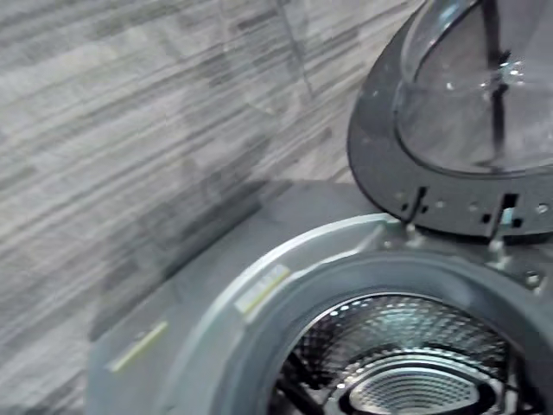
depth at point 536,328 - 19 cm.
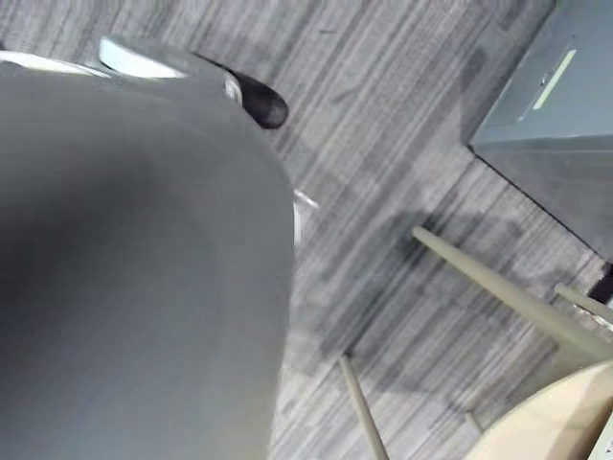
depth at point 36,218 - 5 cm.
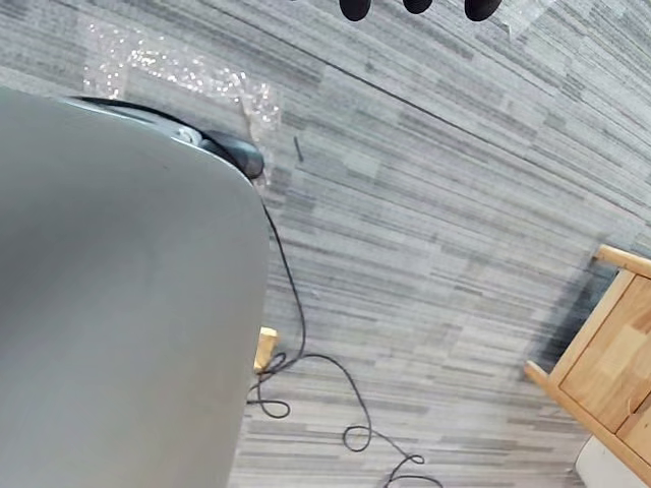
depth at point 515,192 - 78 cm.
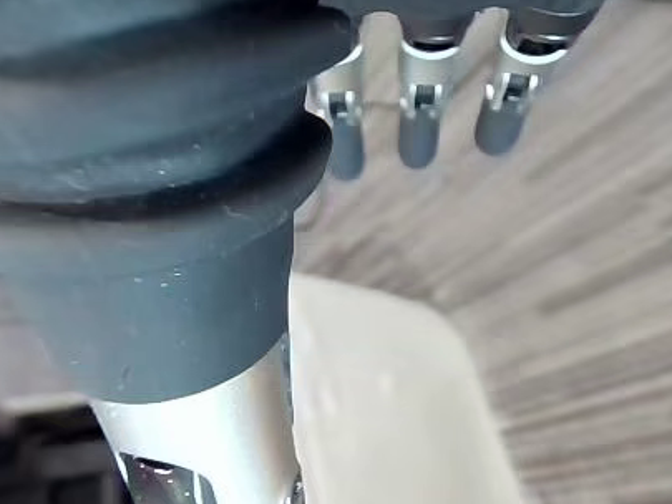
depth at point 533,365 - 78 cm.
